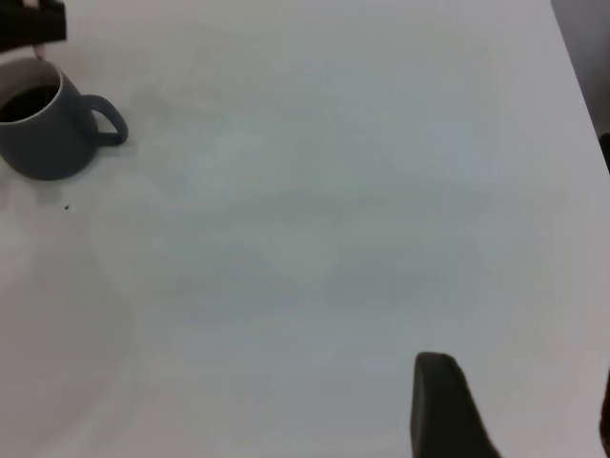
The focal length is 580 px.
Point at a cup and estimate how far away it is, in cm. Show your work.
Location: (51, 137)
Endpoints: (64, 74), (64, 177)
Size in pixels = 177 − 74 = 103 px
Physical size ≈ 10.2 cm
Depth = focal length × physical size / size in pixels = 580 × 10.2 / 103 = 57.4 cm
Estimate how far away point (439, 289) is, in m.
0.506
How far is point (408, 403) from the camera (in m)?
0.459
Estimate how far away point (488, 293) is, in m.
0.503
